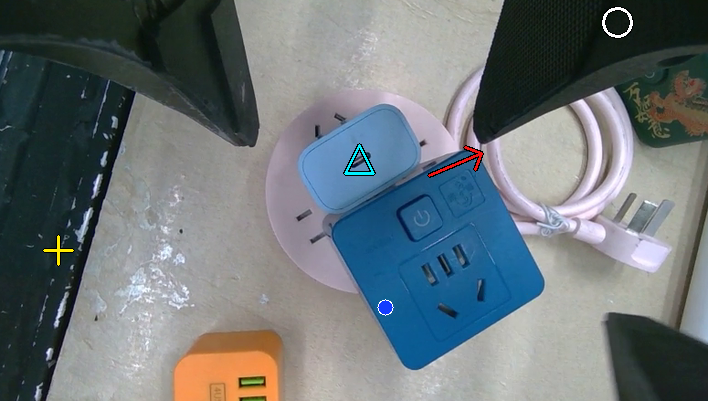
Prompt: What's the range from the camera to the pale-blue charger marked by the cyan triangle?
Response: 13.9 centimetres

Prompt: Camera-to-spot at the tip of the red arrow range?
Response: 22.8 centimetres

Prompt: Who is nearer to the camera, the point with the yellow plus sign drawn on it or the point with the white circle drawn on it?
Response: The point with the white circle drawn on it

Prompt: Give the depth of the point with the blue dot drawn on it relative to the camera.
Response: 13.2 centimetres

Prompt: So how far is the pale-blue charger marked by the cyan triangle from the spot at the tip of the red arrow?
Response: 11.5 centimetres

